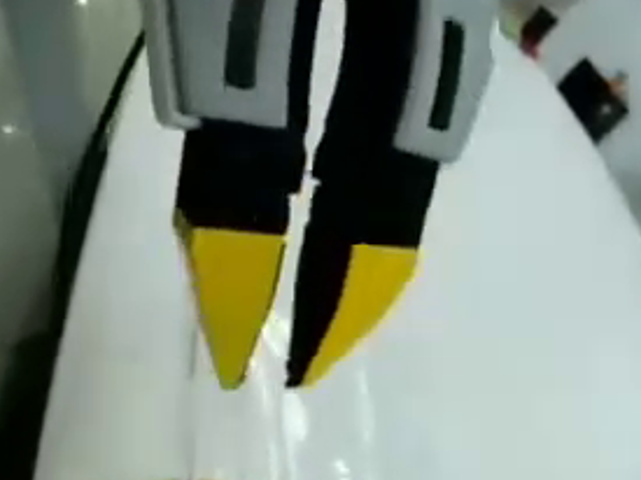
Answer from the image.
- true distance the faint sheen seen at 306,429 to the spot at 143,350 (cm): 9.1
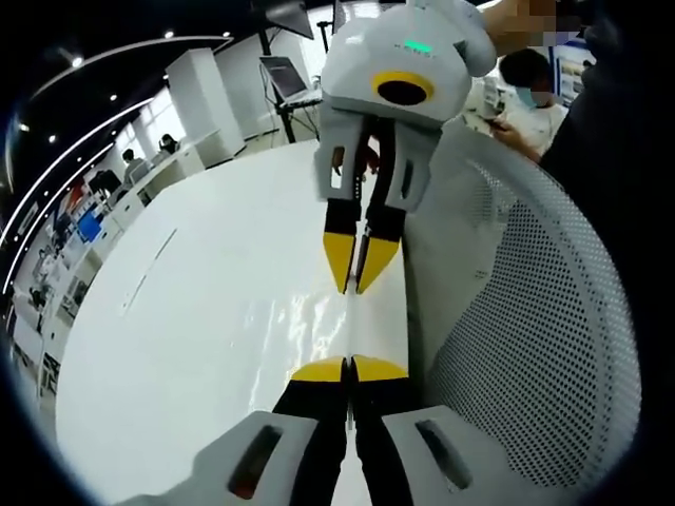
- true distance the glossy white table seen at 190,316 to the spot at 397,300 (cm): 30.7
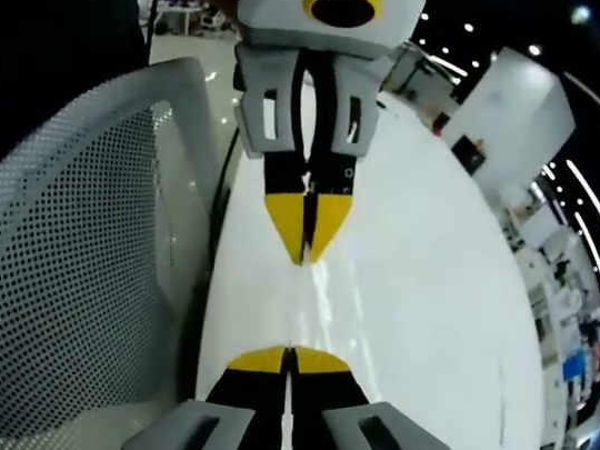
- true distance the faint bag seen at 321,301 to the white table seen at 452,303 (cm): 27.2
